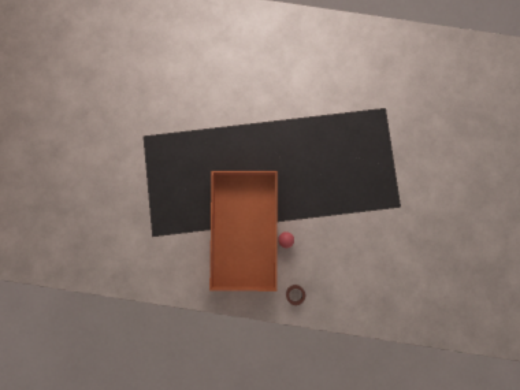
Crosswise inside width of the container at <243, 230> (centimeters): 15.0
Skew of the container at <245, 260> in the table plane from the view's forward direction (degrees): 5
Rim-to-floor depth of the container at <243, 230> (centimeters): 4.8
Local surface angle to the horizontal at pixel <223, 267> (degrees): 0
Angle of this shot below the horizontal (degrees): 85
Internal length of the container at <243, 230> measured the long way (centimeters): 27.6
